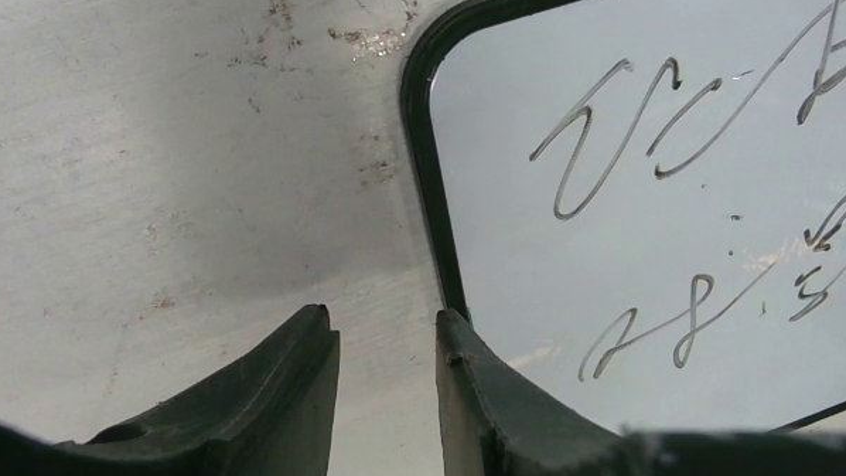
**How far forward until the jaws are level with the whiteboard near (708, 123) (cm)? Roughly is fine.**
roughly 5 cm

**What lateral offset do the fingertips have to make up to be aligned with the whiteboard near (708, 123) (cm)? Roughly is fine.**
9 cm to the right

